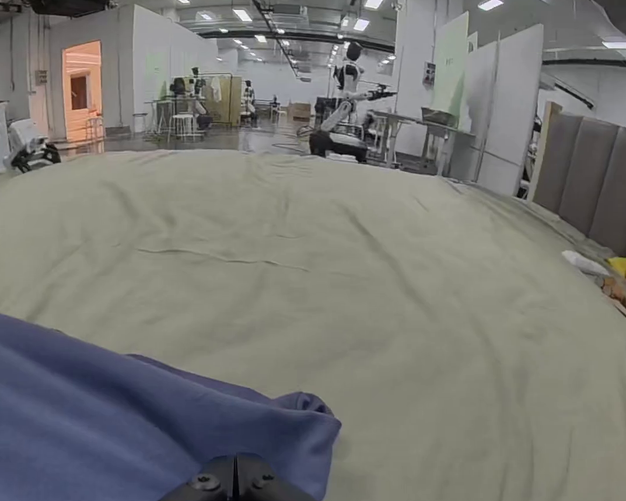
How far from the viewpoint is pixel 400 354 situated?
0.22 meters

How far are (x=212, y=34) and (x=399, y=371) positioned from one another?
311.62 inches

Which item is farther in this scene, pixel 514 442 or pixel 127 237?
pixel 127 237

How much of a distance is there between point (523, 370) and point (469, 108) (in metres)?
4.07

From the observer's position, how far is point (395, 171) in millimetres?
1000

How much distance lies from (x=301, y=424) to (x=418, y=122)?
4099mm

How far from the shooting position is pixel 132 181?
0.57 meters

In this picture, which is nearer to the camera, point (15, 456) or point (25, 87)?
point (15, 456)

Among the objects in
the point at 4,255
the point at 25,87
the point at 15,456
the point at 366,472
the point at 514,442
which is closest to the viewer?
the point at 15,456

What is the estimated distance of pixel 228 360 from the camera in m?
0.19

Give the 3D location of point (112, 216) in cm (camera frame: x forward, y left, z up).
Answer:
(38.4, 26.0, 5.5)

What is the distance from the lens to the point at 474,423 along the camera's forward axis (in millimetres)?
173

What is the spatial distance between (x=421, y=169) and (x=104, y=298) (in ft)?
15.87

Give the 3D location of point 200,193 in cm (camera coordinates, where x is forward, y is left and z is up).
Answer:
(51.0, 17.6, 9.6)

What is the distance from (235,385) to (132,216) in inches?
12.66

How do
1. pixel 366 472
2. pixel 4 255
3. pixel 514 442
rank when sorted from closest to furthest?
pixel 366 472 → pixel 514 442 → pixel 4 255

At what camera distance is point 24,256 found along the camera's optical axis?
0.860ft

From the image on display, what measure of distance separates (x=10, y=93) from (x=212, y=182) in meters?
8.10

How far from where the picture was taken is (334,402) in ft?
0.56

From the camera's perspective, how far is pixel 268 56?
6301mm

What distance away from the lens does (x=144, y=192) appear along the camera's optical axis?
0.50 m

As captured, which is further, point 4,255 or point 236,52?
point 236,52

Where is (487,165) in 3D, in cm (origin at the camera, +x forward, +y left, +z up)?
(309.0, -177.7, 90.0)
